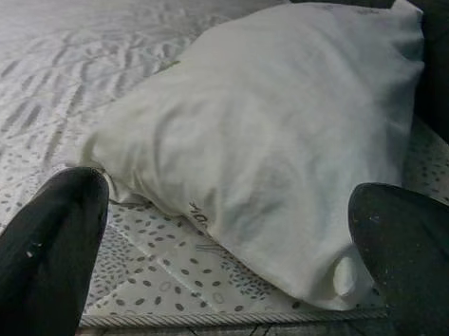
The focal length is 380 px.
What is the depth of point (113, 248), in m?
0.393
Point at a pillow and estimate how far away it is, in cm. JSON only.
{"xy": [280, 139], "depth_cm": 31.9}
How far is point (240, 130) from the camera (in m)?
0.337
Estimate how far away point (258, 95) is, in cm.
35.6
